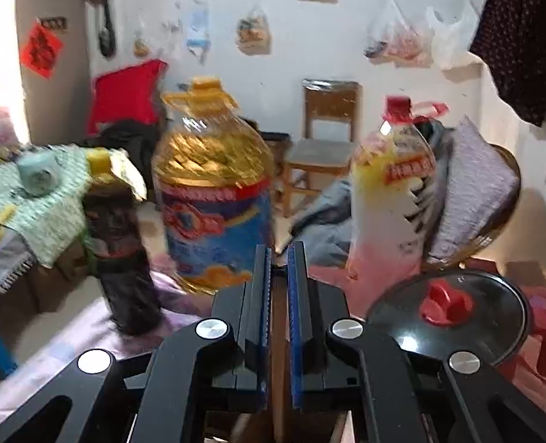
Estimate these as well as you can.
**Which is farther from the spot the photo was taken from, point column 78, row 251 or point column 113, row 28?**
point column 113, row 28

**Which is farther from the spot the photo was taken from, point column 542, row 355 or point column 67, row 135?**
point column 67, row 135

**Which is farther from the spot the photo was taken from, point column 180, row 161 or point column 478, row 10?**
point column 478, row 10

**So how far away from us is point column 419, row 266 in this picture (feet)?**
about 1.5 ft

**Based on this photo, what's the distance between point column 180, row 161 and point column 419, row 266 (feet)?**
about 1.1 ft

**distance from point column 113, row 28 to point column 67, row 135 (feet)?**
about 3.1 ft

